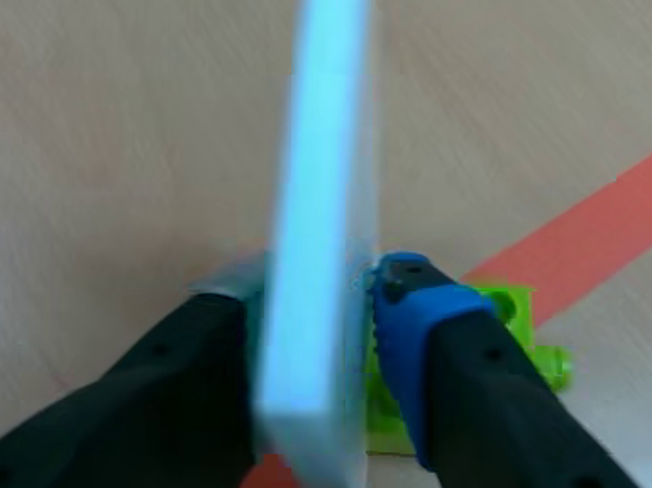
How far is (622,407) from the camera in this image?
0.475 feet

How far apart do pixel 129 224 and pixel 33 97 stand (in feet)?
0.158

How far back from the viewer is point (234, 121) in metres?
0.182

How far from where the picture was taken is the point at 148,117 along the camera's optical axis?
0.182m

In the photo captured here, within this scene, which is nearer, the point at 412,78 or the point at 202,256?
the point at 202,256

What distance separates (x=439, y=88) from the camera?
186 mm

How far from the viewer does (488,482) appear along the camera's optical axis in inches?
2.84

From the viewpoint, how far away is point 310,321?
0.067m

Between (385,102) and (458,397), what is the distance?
0.117 metres

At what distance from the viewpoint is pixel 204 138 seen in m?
0.179

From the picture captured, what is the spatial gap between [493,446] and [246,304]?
0.150 feet

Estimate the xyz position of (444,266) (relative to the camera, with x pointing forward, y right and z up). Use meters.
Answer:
(0.161, 0.029, -0.006)

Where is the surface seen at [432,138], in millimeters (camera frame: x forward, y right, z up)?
(179, 29, 29)

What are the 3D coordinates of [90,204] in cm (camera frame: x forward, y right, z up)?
(17.0, -5.7, 1.0)

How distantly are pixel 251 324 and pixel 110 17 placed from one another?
132mm

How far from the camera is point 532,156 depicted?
176 millimetres

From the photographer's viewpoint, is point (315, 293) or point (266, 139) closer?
point (315, 293)

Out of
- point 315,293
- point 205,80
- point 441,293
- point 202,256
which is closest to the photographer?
point 315,293

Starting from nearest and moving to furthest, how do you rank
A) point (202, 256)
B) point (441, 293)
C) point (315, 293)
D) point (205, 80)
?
point (315, 293), point (441, 293), point (202, 256), point (205, 80)

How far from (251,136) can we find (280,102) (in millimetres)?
13

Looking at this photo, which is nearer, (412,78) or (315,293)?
(315,293)

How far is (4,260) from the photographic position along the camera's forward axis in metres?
0.163

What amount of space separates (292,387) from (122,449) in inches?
0.87
